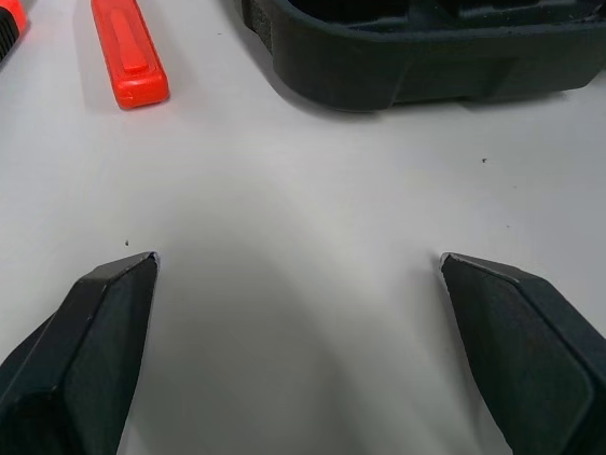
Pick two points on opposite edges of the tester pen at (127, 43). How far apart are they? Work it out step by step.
Actual size ≈ 1.7 cm
Edges: (103, 51), (151, 37)
Size in the image = √((151 - 103)² + (51 - 37)²) = 50 px
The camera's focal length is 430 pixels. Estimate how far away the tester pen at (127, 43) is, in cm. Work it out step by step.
Distance from the camera = focal length × actual size / size in the image = 430 × 1.7 / 50 = 14.6 cm
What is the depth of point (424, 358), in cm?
9.2
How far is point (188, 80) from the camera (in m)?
0.148
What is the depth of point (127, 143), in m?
0.129
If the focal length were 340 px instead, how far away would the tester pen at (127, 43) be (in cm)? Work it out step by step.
Distance from the camera = focal length × actual size / size in the image = 340 × 1.7 / 50 = 11.6 cm
